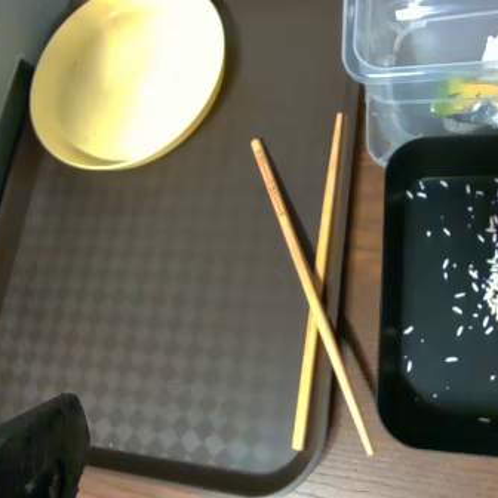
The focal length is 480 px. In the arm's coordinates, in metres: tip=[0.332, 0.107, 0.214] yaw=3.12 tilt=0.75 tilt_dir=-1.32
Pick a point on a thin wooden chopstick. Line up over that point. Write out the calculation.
Thin wooden chopstick: pixel (303, 271)
Spot straight below the gripper: (405, 420)
Gap right in the image ≈ -0.064 m
Gap up in the image ≈ 0.097 m
Image right, in the arm's axes = (cos(yaw), sin(yaw)) = (cos(3.12), sin(3.12)) = (-1.000, 0.022)
Image up, in the arm's axes = (-sin(yaw), cos(yaw)) = (-0.022, -1.000)
Move = gap right * image right + gap up * image up = -0.064 * (-1.000, 0.022) + 0.097 * (-0.022, -1.000) = (0.062, -0.098) m
Goal = tip + move = (0.332, 0.107) + (0.062, -0.098) = (0.394, 0.009) m
Length of the move = sqrt(0.062^2 + (-0.098)^2) = 0.116 m
Already lined up (within 0.02 m)? 0.116 >= 0.02, so no
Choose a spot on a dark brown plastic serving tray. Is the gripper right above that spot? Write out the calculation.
Dark brown plastic serving tray: pixel (141, 311)
Spot straight below the gripper: (405, 420)
Gap right in the image ≈ -0.194 m
Gap up in the image ≈ 0.076 m
Image right, in the arm's axes = (cos(yaw), sin(yaw)) = (cos(3.12), sin(3.12)) = (-1.000, 0.022)
Image up, in the arm's axes = (-sin(yaw), cos(yaw)) = (-0.022, -1.000)
Move = gap right * image right + gap up * image up = -0.194 * (-1.000, 0.022) + 0.076 * (-0.022, -1.000) = (0.192, -0.080) m
Goal = tip + move = (0.332, 0.107) + (0.192, -0.080) = (0.524, 0.027) m
Length of the move = sqrt(0.192^2 + (-0.080)^2) = 0.208 m
Lined up (within 0.02 m)? 0.208 >= 0.02, so no
